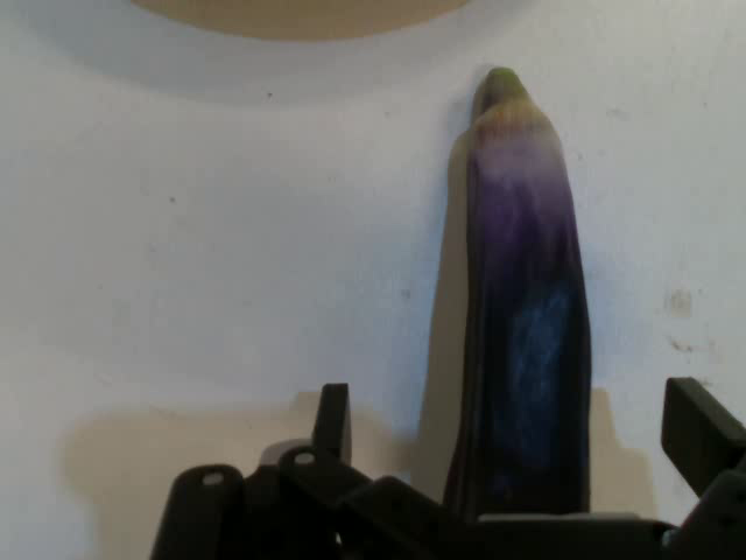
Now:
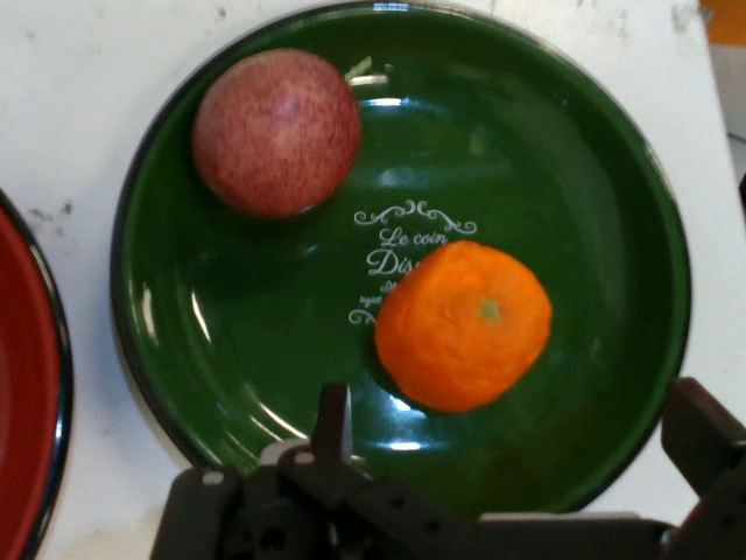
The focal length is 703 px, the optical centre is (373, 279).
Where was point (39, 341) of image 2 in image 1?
out of view
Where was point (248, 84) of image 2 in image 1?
out of view
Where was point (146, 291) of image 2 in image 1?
out of view
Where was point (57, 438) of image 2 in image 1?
out of view
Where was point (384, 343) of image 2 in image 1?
out of view
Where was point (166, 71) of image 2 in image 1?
out of view
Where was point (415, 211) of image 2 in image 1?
out of view
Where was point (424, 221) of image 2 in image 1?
out of view
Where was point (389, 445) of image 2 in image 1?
out of view
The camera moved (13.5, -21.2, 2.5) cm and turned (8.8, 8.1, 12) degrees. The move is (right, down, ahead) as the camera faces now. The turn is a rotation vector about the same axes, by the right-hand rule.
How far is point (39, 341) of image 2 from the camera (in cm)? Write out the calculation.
Same point in image 1: out of view, so can't triangulate
Depth ≈ 24.9 cm
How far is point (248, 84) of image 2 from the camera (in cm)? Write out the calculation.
Same point in image 1: out of view, so can't triangulate
Depth ≈ 26.0 cm
